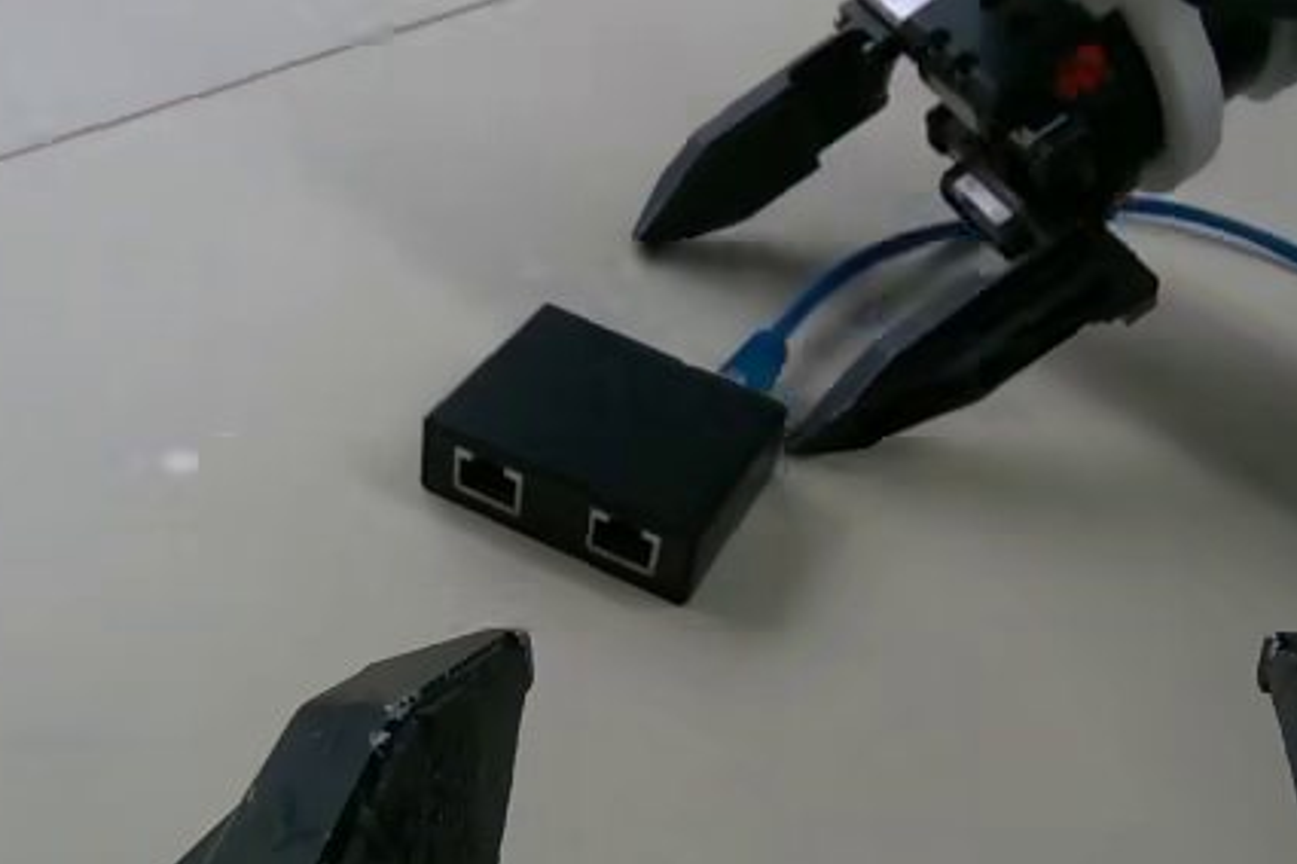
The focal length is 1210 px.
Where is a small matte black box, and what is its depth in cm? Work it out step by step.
Location: (584, 438)
Edges: (465, 385), (747, 511)
Apparent size = sqrt((747 - 465)**2 + (511 - 385)**2) = 309 px
Physical size ~ 5.9 cm
Depth = focal length * physical size / apparent size = 1210 * 5.9 / 309 = 23.1 cm
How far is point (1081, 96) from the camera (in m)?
0.251
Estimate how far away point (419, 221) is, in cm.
28.7
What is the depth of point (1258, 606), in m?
0.264
